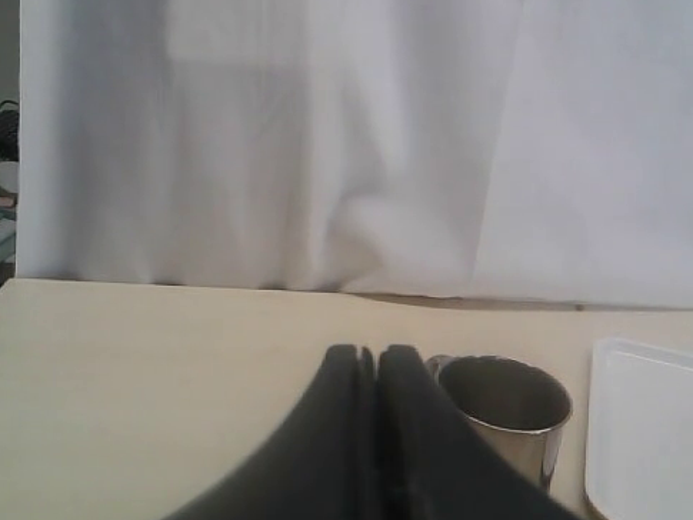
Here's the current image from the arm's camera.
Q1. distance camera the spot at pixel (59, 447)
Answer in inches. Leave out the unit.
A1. 18.6

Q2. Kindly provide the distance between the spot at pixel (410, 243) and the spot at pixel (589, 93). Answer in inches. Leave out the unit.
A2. 8.6

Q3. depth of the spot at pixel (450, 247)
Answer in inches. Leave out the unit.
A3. 27.0

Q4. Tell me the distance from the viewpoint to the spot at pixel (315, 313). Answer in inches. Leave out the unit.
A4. 26.3

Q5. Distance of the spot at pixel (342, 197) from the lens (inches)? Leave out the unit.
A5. 26.4

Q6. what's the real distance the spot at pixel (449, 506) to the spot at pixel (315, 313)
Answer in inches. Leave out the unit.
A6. 23.7

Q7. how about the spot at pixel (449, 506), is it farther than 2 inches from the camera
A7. yes

